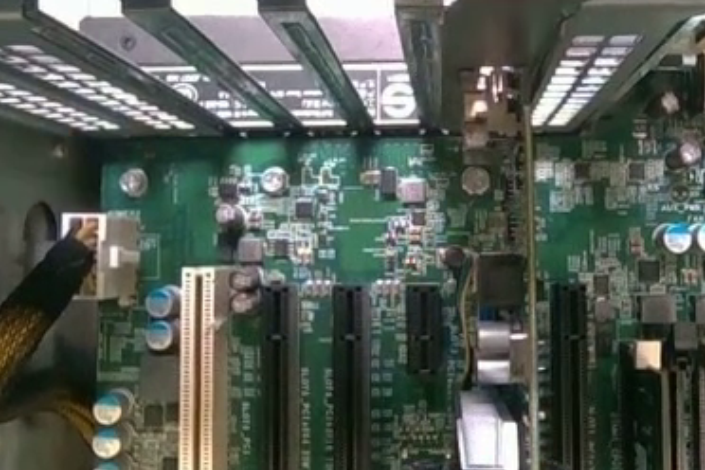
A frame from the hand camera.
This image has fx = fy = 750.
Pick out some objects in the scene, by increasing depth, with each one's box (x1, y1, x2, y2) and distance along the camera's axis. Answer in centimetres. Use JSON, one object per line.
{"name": "cylindrical capacitor", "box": [91, 423, 135, 461], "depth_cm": 20.8}
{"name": "cylindrical capacitor", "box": [654, 224, 694, 256], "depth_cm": 20.9}
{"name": "cylindrical capacitor", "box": [93, 389, 135, 426], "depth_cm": 21.0}
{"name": "cylindrical capacitor", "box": [144, 284, 182, 318], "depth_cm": 21.1}
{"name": "cylindrical capacitor", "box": [144, 320, 178, 352], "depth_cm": 21.1}

